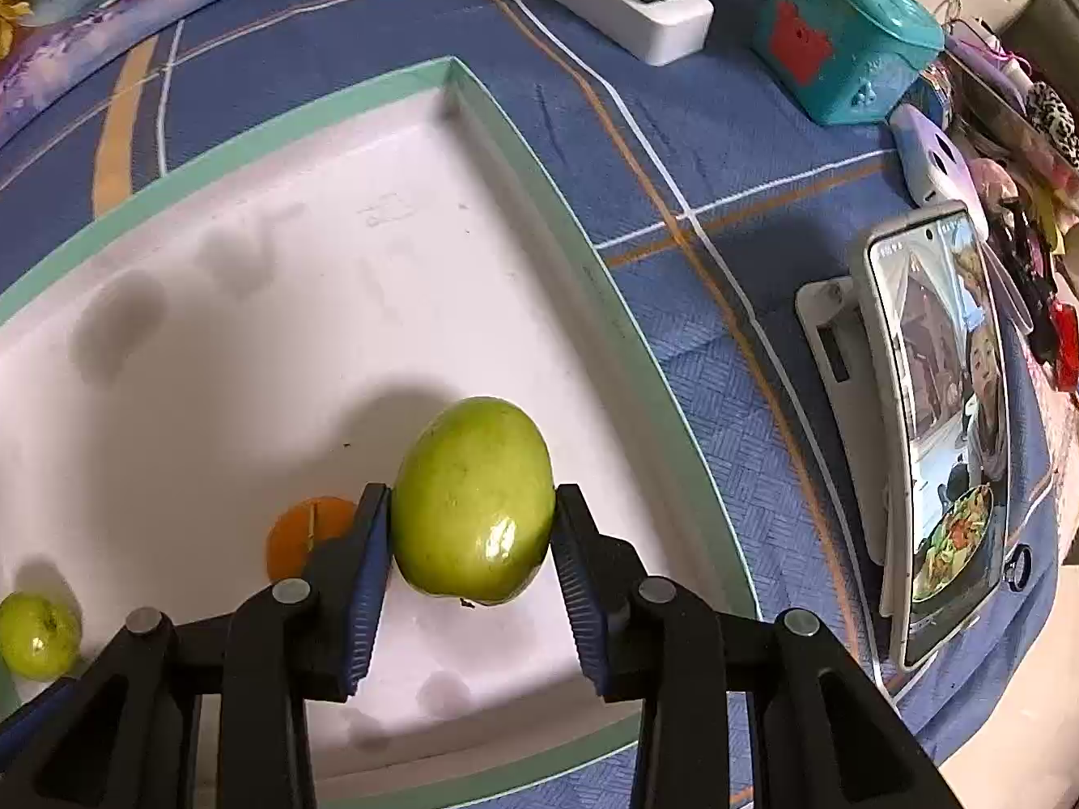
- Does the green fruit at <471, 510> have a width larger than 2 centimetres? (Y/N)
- Y
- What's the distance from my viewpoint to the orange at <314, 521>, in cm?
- 11.9 centimetres from the camera.
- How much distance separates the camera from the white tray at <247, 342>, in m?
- Somewhere near 0.165 metres.
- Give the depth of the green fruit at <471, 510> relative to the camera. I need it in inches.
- Looks like 3.8 inches.
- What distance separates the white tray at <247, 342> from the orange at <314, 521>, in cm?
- My estimate is 7.8 centimetres.
